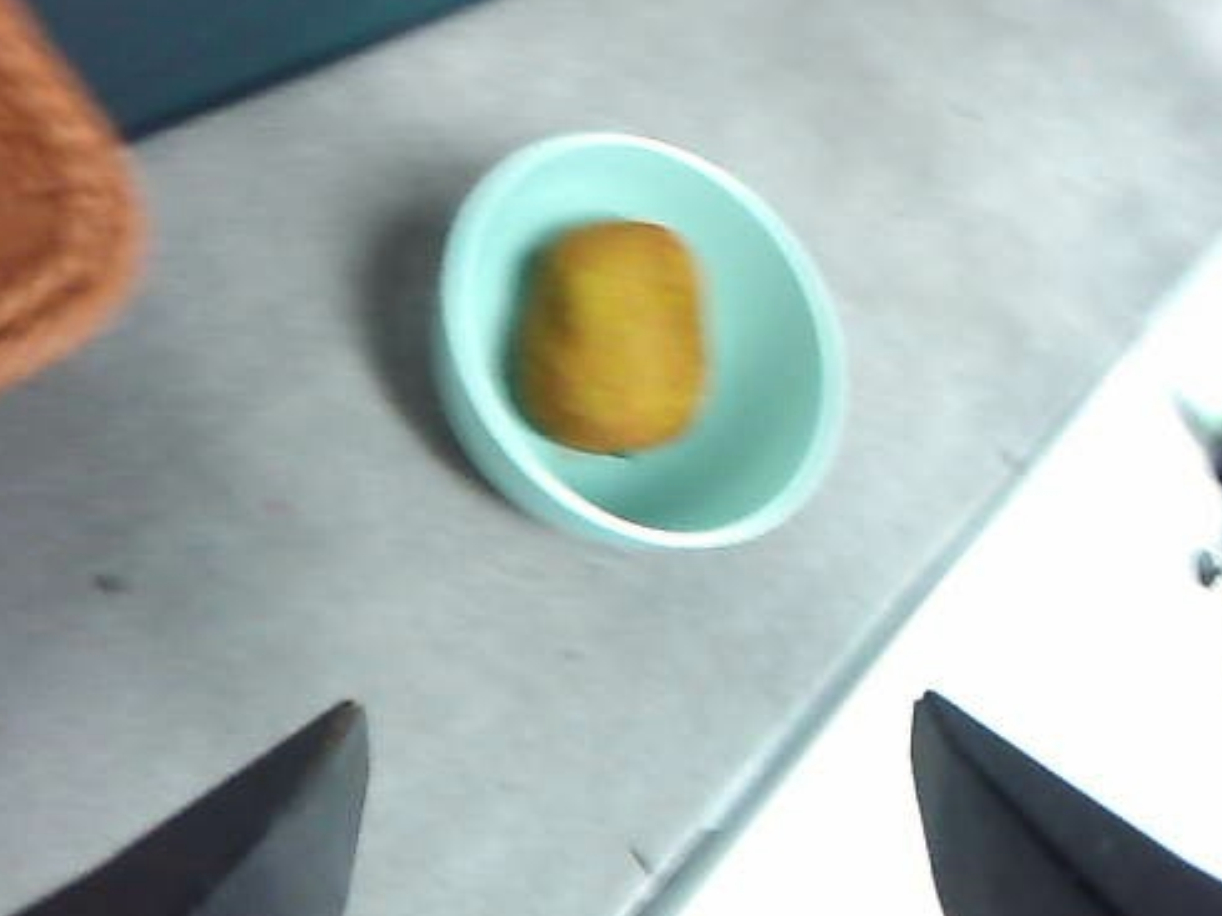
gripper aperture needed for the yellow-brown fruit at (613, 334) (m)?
0.055m

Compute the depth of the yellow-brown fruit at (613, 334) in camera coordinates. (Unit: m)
0.316m

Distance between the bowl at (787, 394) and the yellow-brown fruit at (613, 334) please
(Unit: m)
0.057m

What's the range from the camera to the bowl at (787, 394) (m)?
0.336m

